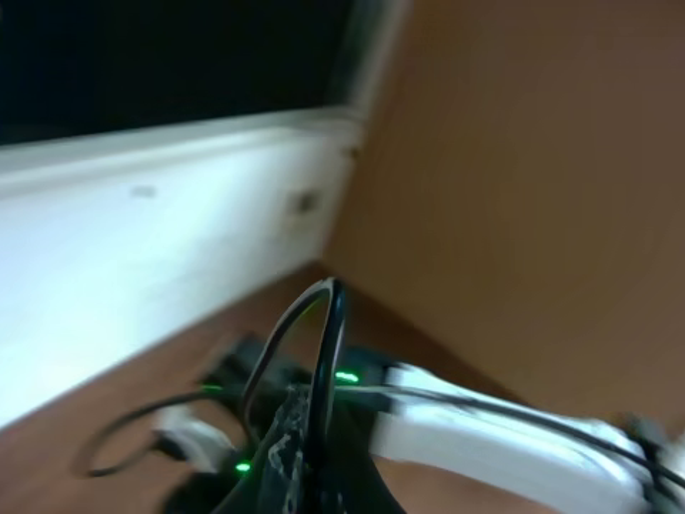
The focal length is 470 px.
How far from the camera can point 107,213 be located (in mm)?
573

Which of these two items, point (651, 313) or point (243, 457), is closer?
point (243, 457)

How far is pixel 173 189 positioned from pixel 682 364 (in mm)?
927

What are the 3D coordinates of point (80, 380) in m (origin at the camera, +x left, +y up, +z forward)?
(0.408, -0.193, 0.701)

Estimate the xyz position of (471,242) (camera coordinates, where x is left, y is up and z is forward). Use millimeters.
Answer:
(-274, 32, 1001)

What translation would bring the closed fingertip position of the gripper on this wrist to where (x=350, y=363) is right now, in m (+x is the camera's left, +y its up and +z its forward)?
(-0.011, -0.054, 0.288)

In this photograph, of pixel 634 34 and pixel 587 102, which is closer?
pixel 634 34

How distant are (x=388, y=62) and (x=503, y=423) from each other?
837 millimetres

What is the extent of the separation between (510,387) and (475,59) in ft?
2.291

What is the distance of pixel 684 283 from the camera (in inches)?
32.17

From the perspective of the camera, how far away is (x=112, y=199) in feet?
1.853

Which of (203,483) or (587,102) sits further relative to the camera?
(587,102)

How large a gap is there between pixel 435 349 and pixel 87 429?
725 mm

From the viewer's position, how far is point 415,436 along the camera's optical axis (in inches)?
13.78

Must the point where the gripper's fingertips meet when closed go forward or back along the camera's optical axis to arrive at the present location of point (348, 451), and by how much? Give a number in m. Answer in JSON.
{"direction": "back", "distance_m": 0.024}

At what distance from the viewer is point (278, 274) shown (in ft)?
3.591

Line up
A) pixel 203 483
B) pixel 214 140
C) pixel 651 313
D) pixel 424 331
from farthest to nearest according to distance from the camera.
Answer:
pixel 424 331 → pixel 651 313 → pixel 214 140 → pixel 203 483

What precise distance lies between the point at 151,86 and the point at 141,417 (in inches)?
19.33

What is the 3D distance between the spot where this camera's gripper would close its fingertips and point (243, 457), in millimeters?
351

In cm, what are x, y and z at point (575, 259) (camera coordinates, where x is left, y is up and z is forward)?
(-44.4, -0.4, 89.9)

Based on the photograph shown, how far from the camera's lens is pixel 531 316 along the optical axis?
978mm

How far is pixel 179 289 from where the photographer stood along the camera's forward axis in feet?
2.582

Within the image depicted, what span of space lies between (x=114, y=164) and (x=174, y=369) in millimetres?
396

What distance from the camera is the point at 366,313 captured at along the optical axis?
110.8 cm

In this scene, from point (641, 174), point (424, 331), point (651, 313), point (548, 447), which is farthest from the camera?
point (424, 331)

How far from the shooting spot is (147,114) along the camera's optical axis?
0.632 metres

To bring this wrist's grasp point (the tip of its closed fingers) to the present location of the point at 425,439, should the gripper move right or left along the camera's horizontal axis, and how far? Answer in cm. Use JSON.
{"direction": "right", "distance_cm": 6.7}
